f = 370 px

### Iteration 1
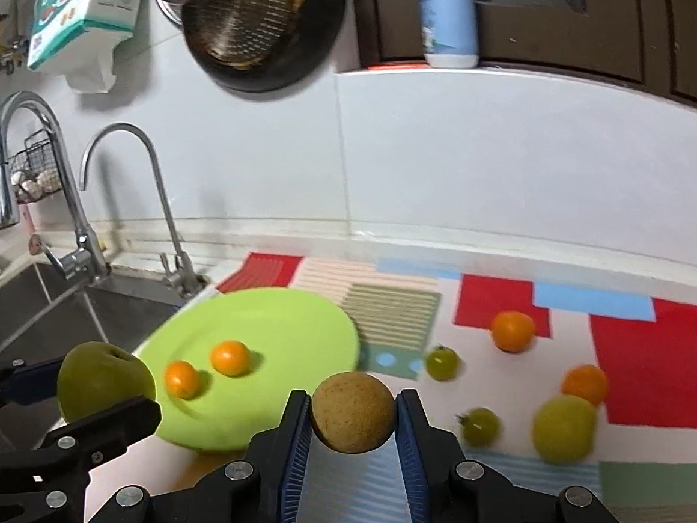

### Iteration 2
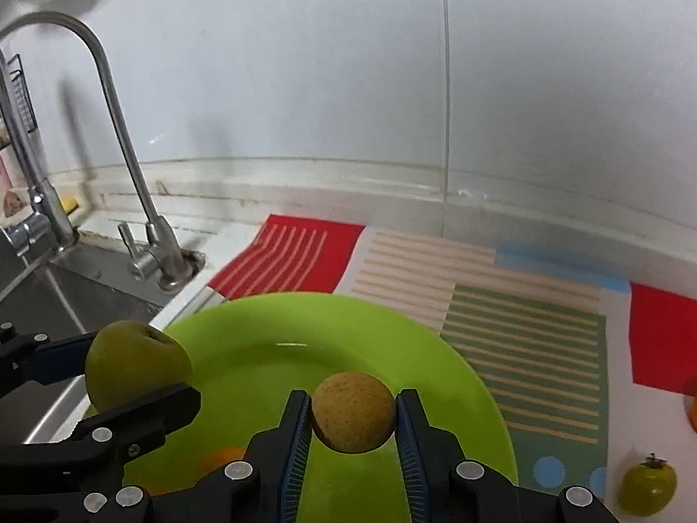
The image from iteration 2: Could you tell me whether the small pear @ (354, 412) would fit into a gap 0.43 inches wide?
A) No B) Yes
A

